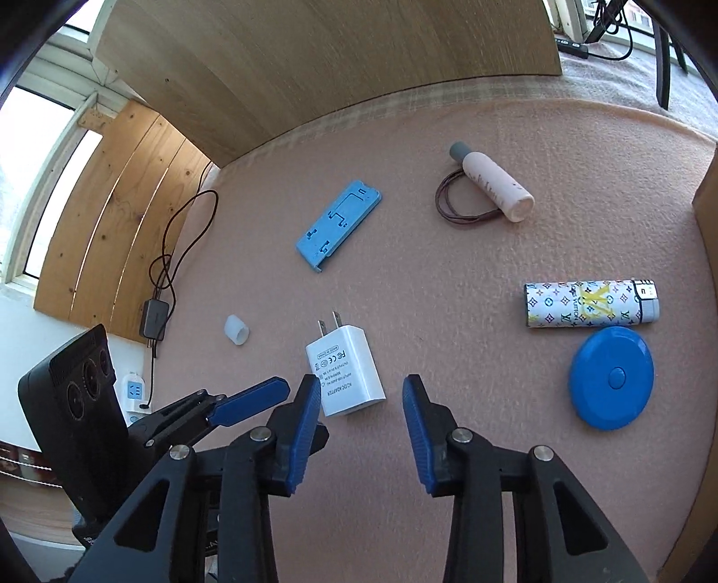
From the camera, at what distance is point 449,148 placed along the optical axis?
17.5cm

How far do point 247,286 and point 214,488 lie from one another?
0.734ft

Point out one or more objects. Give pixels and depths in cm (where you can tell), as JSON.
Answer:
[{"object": "dark elastic band", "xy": [453, 202]}, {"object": "white AC adapter", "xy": [346, 375], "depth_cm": 15.0}]

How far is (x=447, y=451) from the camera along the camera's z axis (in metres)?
0.074

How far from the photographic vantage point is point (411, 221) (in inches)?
7.00

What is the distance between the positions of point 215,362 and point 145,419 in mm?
127

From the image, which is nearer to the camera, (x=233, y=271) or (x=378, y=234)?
(x=378, y=234)

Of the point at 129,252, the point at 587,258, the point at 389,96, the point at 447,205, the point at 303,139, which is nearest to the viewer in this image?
the point at 587,258

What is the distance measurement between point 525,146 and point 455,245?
9.6 cm

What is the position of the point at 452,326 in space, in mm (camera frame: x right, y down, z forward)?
(51, 8, 148)

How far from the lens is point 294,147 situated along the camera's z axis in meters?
0.294

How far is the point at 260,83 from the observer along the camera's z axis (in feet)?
0.794

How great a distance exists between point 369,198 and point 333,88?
0.590ft

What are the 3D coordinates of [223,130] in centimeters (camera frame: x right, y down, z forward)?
(-21.7, -28.6, 33.1)

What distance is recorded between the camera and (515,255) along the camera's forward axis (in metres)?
0.136

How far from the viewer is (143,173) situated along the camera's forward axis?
36.4 centimetres

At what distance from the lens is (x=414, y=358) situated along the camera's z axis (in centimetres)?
15.5

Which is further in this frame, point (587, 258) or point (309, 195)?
point (309, 195)
